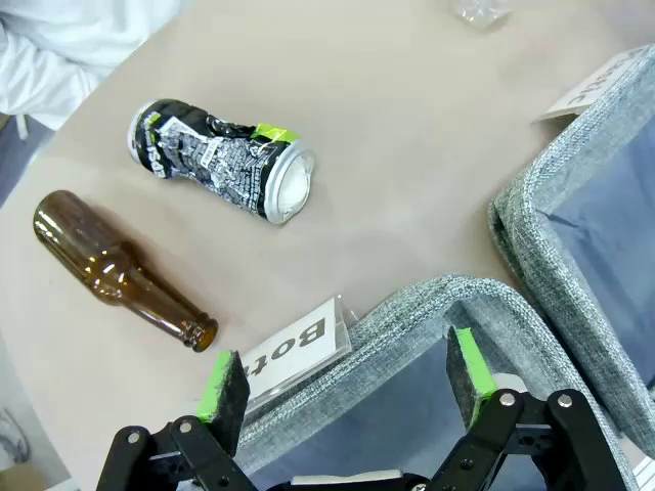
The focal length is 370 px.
> What's the z-distance of the dark crushed can located at (x=220, y=158) from the camera?
Roughly 22.5 cm.
> How much distance separates the camera from the point at (x=199, y=451)?
I'd estimate 8.2 cm.
> Quick one: depth of the point at (x=382, y=178)?
The depth is 25.3 cm.
> I'd like the distance from the camera to the point at (x=345, y=120).
Approximately 26.2 cm.
